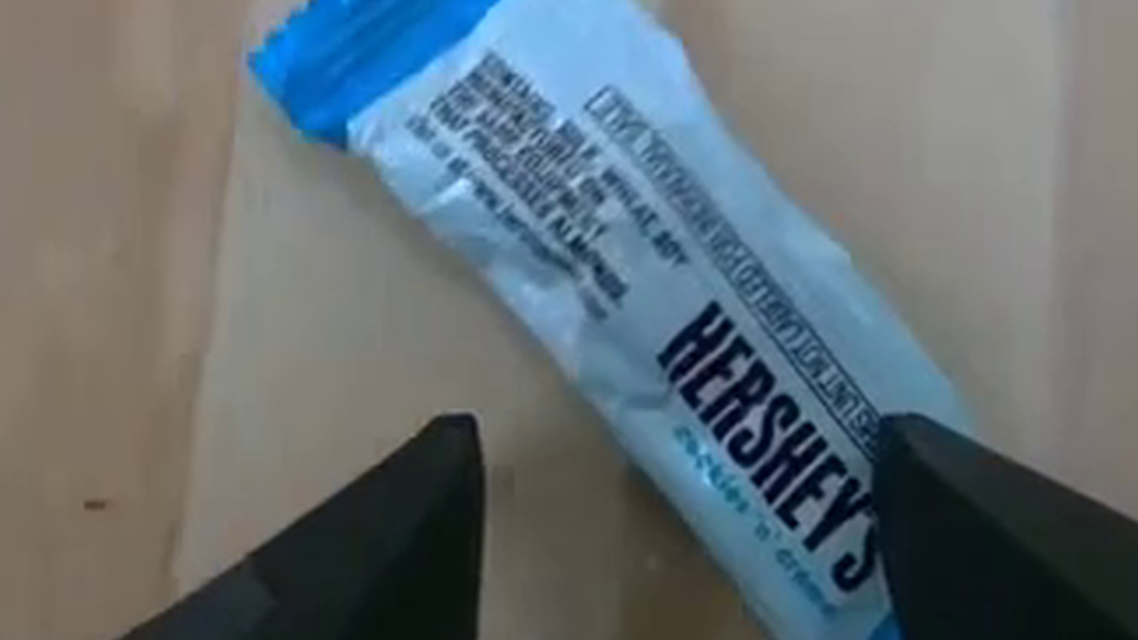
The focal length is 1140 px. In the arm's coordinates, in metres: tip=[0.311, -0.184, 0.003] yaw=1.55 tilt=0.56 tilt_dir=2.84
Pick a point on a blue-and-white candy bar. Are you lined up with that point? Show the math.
Blue-and-white candy bar: pixel (625, 309)
Where the gripper would land: (685, 463)
Offset right in the picture ≈ -0.007 m
Offset up in the picture ≈ 0.015 m
Picture right, in the arm's axes = (cos(yaw), sin(yaw)) = (cos(1.55), sin(1.55)) = (0.021, 1.000)
Picture up, in the arm's axes = (-sin(yaw), cos(yaw)) = (-1.000, 0.021)
Move = offset right × picture right + offset up × picture up = -0.007 × (0.021, 1.000) + 0.015 × (-1.000, 0.021) = (-0.015, -0.007) m
New position = tip + move = (0.311, -0.184) + (-0.015, -0.007) = (0.296, -0.191) m
Distance to move = √((-0.015)² + (-0.007)²) = 0.017 m
Lined up (within 0.02 m)? 0.017 < 0.02, so yes
